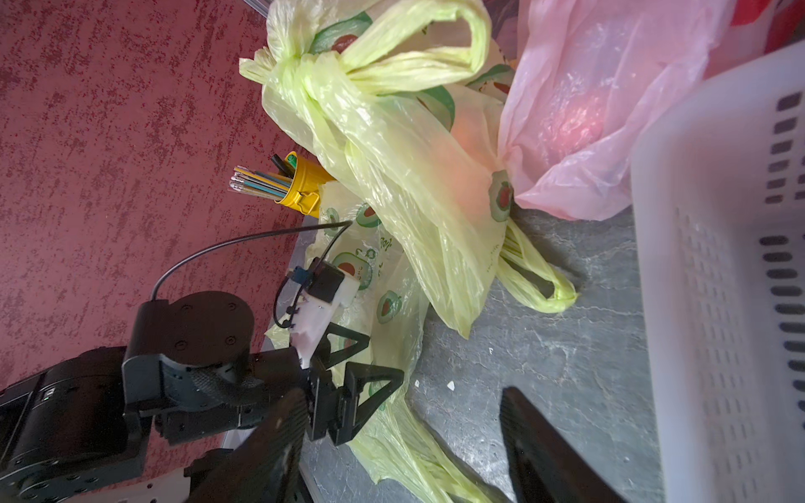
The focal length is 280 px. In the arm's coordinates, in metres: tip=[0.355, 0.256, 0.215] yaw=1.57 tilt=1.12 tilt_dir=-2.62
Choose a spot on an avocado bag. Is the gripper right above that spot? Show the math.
Avocado bag: at (381, 103)
Going straight down, the gripper lands at: (582, 395)
Offset right in the picture ≈ -0.017 m
Offset up in the picture ≈ 0.149 m
Picture right, in the arm's axes = (cos(yaw), sin(yaw)) = (cos(1.57), sin(1.57)) = (0.001, 1.000)
Picture up, in the arm's axes = (-sin(yaw), cos(yaw)) = (-1.000, 0.001)
Move = offset right · picture right + offset up · picture up = -0.017 · (0.001, 1.000) + 0.149 · (-1.000, 0.001) = (-0.149, -0.017) m
Goal = tip + move = (0.355, 0.256) + (-0.149, -0.017) = (0.206, 0.239) m
Length of the move = √((-0.149)² + (-0.017)²) = 0.150 m
Lined up (within 0.02 m)? 0.150 ≥ 0.02, so no
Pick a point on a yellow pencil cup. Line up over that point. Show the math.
Yellow pencil cup: at (303, 198)
Going straight down, the gripper lands at: (582, 395)
Offset right in the picture ≈ -0.335 m
Offset up in the picture ≈ 0.280 m
Picture right, in the arm's axes = (cos(yaw), sin(yaw)) = (cos(1.57), sin(1.57)) = (0.001, 1.000)
Picture up, in the arm's axes = (-sin(yaw), cos(yaw)) = (-1.000, 0.001)
Move = offset right · picture right + offset up · picture up = -0.335 · (0.001, 1.000) + 0.280 · (-1.000, 0.001) = (-0.280, -0.335) m
Goal = tip + move = (0.355, 0.256) + (-0.280, -0.335) = (0.075, -0.079) m
Length of the move = √((-0.280)² + (-0.335)²) = 0.437 m
Already lined up (within 0.02 m)? 0.437 ≥ 0.02, so no
